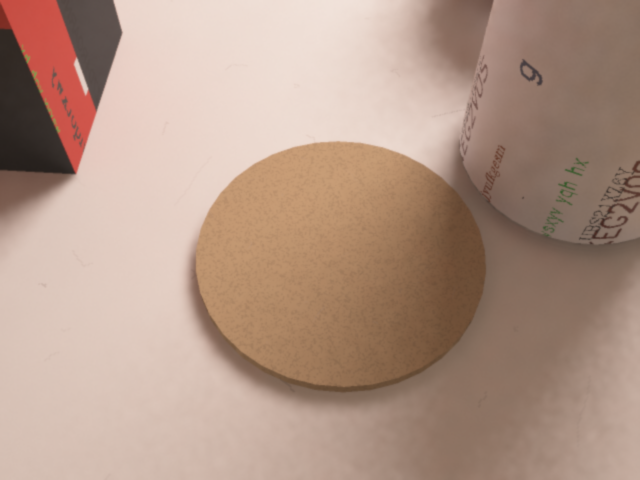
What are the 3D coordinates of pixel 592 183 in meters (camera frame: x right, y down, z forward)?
(0.074, -0.015, 0.190)

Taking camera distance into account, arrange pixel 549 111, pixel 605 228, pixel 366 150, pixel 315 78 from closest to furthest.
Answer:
pixel 549 111 → pixel 605 228 → pixel 366 150 → pixel 315 78

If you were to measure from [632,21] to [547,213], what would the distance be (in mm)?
69

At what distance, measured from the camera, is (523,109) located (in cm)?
18.6

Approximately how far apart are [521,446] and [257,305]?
8.1 cm

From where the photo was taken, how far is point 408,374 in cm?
19.1

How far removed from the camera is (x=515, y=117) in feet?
0.626

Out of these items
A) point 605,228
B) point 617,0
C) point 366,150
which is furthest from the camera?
point 366,150

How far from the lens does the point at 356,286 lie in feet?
0.671

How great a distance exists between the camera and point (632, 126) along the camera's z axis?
171 millimetres

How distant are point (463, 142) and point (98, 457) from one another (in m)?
0.144

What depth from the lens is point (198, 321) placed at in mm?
202

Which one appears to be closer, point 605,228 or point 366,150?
point 605,228

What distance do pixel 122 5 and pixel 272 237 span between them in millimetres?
131

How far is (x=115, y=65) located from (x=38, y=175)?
0.181 feet

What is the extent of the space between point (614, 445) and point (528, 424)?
0.022m

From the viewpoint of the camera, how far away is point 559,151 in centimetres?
18.6

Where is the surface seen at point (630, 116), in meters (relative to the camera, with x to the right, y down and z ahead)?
(0.075, -0.030, 0.169)

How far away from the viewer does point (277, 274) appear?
0.207 meters

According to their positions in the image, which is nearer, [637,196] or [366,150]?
[637,196]

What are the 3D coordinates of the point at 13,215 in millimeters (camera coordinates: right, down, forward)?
(-97, -8, 222)

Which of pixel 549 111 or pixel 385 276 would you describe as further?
pixel 385 276

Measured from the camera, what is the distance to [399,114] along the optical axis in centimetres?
24.8
